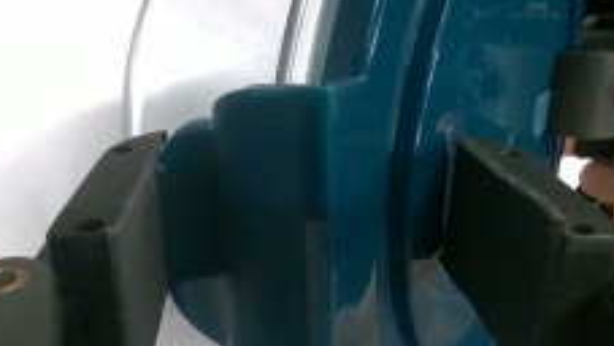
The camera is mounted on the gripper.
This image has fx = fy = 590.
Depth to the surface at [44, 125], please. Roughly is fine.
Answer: About 16 cm
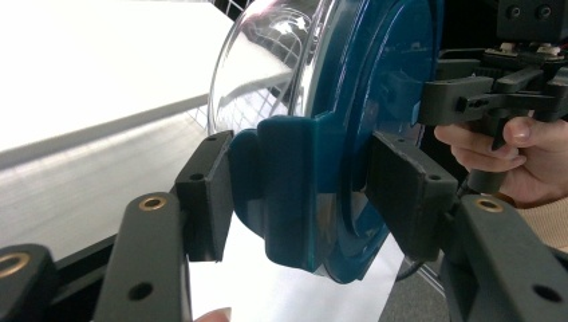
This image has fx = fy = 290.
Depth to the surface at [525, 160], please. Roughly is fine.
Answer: About 23 cm
